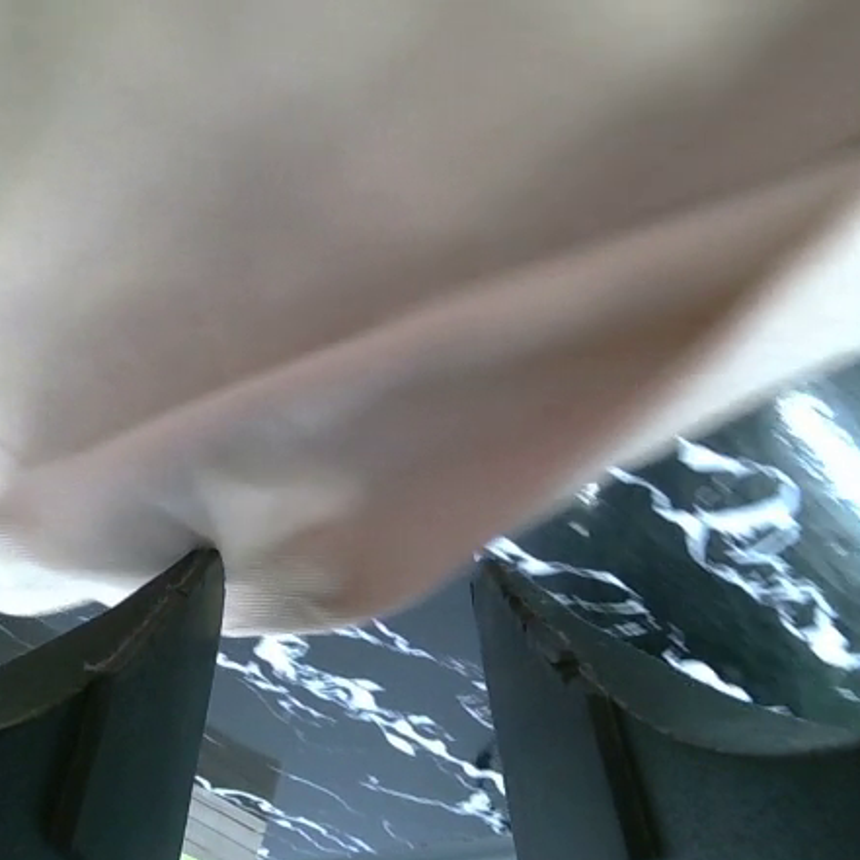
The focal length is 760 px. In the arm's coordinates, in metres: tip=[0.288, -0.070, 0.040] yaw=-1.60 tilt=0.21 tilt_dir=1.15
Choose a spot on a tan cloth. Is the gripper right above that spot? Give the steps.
Tan cloth: pixel (309, 287)
Spot straight below the gripper: (368, 496)
Gap right in the image ≈ -0.013 m
Gap up in the image ≈ 0.044 m
Image right, in the arm's axes = (cos(yaw), sin(yaw)) = (cos(-1.60), sin(-1.60)) = (-0.029, -1.000)
Image up, in the arm's axes = (-sin(yaw), cos(yaw)) = (1.000, -0.029)
Move = gap right * image right + gap up * image up = -0.013 * (-0.029, -1.000) + 0.044 * (1.000, -0.029) = (0.044, 0.012) m
Goal = tip + move = (0.288, -0.070) + (0.044, 0.012) = (0.332, -0.058) m
Distance to move = sqrt(0.044^2 + 0.012^2) = 0.046 m
Lined up (within 0.02 m)? 0.046 >= 0.02, so no
